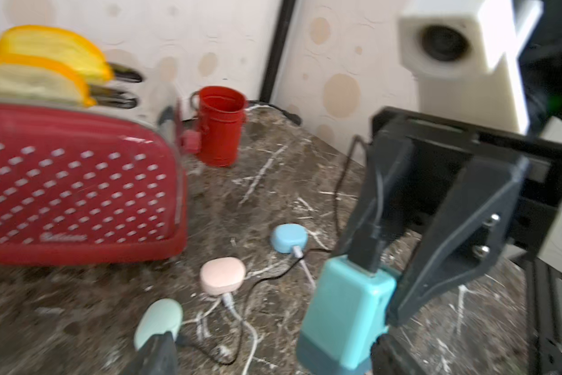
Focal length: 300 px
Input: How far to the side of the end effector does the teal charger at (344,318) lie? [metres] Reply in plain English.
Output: That's 0.03 meters right.
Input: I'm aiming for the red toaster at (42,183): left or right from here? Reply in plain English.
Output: Left, that's it.
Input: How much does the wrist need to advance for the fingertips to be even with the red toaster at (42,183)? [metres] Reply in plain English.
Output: 0.21 meters.
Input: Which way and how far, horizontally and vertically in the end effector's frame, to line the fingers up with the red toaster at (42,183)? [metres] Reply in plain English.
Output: The gripper should go 0.23 meters left and 0.05 meters down.
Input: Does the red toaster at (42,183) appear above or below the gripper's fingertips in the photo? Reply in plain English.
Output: In the photo, the red toaster at (42,183) is above the gripper's fingertips.
